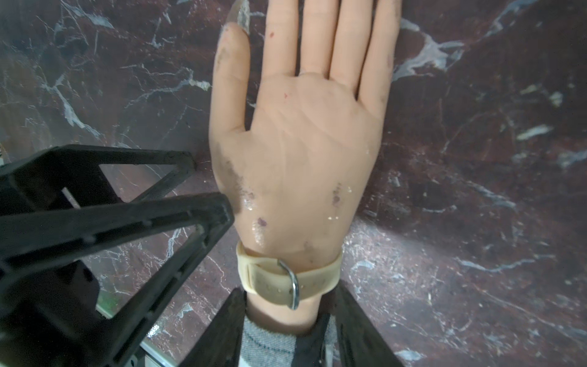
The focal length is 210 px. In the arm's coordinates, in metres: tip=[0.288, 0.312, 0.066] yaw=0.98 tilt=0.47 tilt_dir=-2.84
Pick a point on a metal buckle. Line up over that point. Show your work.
Metal buckle: at (294, 291)
Going straight down, the gripper lands at: (290, 298)
Offset right in the picture ≈ 0.002 m
Offset up in the picture ≈ 0.004 m
Picture right, in the arm's axes = (cos(yaw), sin(yaw)) = (cos(0.98), sin(0.98)) = (0.557, 0.830)
Picture up, in the arm's axes = (-sin(yaw), cos(yaw)) = (-0.830, 0.557)
Move = offset right × picture right + offset up × picture up = 0.002 × (0.557, 0.830) + 0.004 × (-0.830, 0.557) = (-0.002, 0.004) m
Target = tip + move = (0.288, 0.312) + (-0.002, 0.004) = (0.286, 0.316) m
Distance to move = √((-0.002)² + 0.004²) = 0.004 m
Lined up before moving (within 0.02 m)? 0.004 < 0.02, so yes
